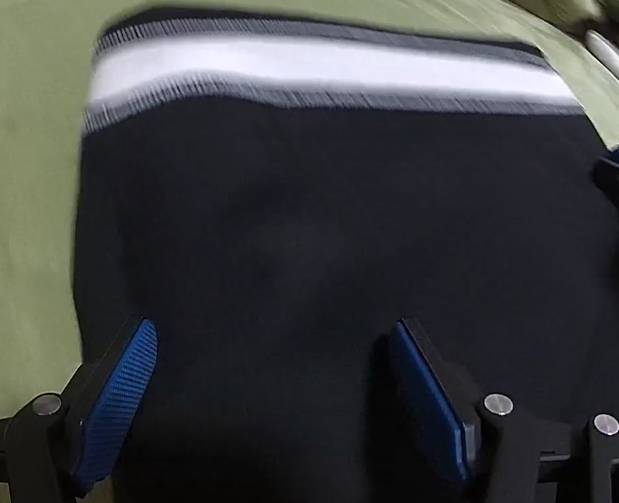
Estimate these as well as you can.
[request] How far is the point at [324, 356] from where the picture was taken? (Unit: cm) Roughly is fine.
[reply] 11
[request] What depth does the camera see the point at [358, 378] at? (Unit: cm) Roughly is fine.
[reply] 11
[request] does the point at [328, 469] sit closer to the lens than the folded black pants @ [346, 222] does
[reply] Yes.
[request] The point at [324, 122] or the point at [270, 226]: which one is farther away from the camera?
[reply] point at [324, 122]
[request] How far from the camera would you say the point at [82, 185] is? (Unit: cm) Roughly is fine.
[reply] 14
